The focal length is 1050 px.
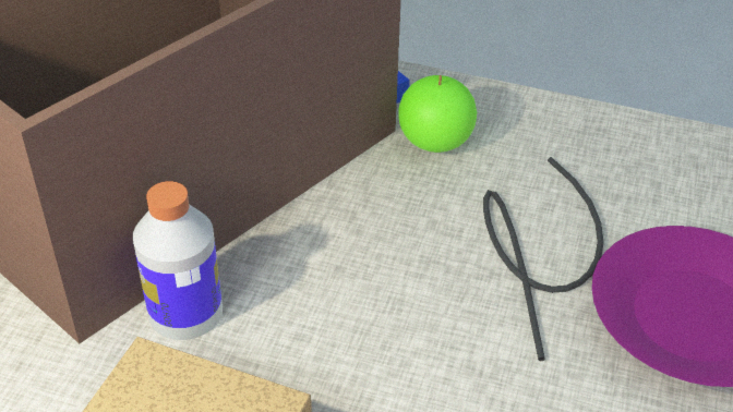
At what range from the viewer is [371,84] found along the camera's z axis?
98.4cm

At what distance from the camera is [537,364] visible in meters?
0.843

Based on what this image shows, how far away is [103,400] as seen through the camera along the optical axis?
2.413 feet

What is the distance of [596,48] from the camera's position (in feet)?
8.841

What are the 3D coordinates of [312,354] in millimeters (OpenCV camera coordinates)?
(-43, 120, 848)

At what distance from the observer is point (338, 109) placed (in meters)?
0.964

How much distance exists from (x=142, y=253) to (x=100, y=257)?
0.043m

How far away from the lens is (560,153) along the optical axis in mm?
1036

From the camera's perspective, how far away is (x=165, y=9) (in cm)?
109.2

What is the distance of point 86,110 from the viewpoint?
736 millimetres

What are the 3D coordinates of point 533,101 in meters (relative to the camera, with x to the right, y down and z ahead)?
(0.175, -0.109, 1.096)

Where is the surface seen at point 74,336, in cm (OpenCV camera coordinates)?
(-23.5, 10.5, 85.1)

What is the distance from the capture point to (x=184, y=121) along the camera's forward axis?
81.7cm
